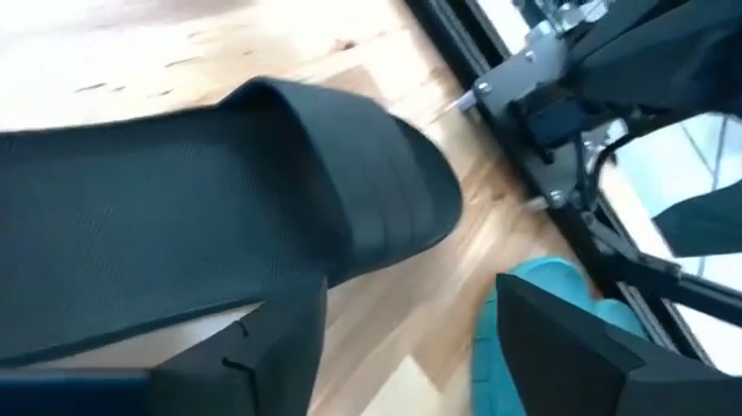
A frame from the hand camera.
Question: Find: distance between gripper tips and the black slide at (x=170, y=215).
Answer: I'd put it at 11 centimetres.

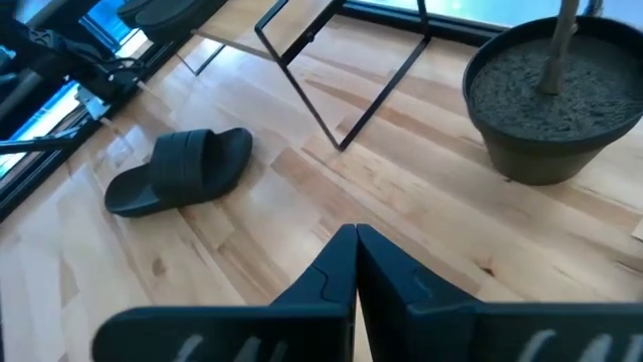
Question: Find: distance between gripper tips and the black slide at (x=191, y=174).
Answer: I'd put it at 37 centimetres.

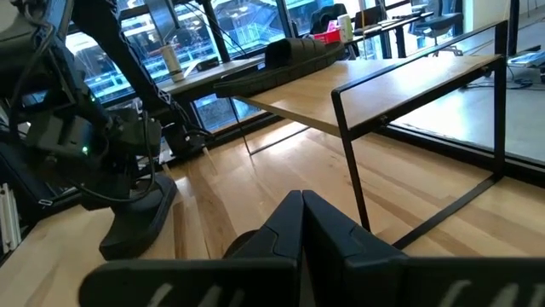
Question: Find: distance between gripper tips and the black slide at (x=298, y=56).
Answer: I'd put it at 41 centimetres.

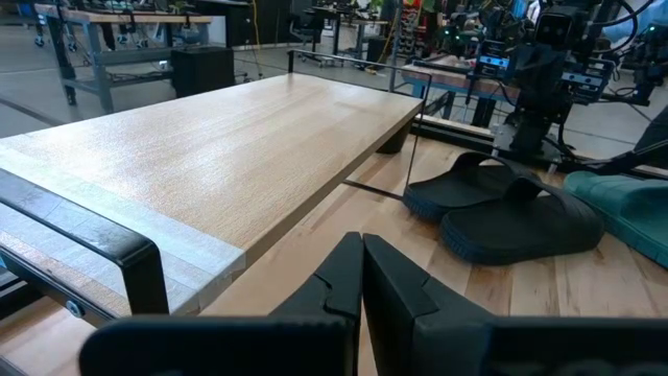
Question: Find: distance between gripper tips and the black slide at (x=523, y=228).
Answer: I'd put it at 38 centimetres.

